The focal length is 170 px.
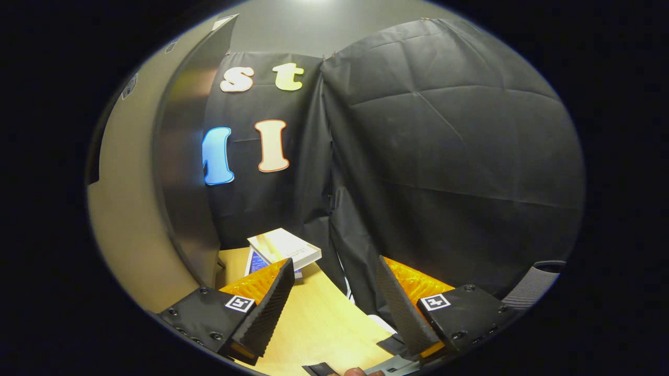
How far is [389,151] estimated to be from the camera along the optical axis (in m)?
0.579

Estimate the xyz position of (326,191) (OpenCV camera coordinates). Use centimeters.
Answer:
(-5.0, 0.1, 97.3)

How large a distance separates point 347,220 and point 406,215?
0.404 metres

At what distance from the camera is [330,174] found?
96.0 cm

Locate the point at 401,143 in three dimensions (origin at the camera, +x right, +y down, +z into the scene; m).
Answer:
(0.232, -0.190, 0.528)

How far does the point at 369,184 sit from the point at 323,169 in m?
0.326

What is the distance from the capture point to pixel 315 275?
21.59 inches

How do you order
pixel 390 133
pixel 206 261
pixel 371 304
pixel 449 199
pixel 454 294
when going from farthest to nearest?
pixel 371 304 → pixel 390 133 → pixel 449 199 → pixel 206 261 → pixel 454 294

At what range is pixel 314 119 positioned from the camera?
0.909m

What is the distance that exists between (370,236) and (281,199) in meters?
0.528

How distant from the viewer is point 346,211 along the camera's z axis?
92.5 cm

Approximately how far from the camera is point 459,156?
1.233 ft

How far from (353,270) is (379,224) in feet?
1.320

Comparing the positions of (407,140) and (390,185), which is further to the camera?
(390,185)

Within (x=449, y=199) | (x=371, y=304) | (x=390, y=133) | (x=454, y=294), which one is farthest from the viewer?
(x=371, y=304)

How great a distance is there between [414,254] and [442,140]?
49.3 cm

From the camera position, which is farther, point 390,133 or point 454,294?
point 390,133

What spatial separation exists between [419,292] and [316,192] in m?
0.889

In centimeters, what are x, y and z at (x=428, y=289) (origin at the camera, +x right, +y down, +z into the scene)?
(6.1, 7.3, 7.8)

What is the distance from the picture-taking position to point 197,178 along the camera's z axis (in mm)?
368

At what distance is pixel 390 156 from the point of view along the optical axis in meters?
0.581

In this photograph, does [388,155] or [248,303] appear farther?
[388,155]

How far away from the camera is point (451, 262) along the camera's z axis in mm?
437
